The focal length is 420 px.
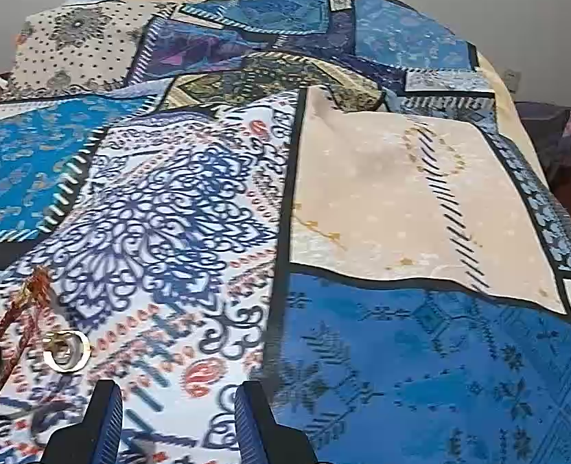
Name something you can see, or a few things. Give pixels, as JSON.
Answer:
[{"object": "cord", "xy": [25, 309]}]

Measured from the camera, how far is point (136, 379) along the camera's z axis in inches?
5.76

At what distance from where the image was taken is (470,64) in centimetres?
60.9

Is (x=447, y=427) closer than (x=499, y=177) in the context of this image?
Yes

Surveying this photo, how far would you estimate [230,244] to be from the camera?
0.669 ft

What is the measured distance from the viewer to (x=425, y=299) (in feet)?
0.611

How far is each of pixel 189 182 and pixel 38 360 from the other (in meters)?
0.119

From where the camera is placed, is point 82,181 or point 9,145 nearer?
point 82,181

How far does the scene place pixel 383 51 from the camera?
616mm

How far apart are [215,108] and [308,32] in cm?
41.0

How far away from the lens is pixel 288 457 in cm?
8.2

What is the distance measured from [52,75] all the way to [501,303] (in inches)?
25.21

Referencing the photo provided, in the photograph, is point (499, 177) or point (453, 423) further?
point (499, 177)

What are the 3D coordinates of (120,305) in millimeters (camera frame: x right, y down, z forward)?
(-69, 30, 166)

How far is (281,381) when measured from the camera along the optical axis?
150mm

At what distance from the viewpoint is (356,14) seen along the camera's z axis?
2.264ft

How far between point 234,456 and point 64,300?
10.4 cm

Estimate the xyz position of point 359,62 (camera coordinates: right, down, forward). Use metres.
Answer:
(0.115, -0.238, 0.567)
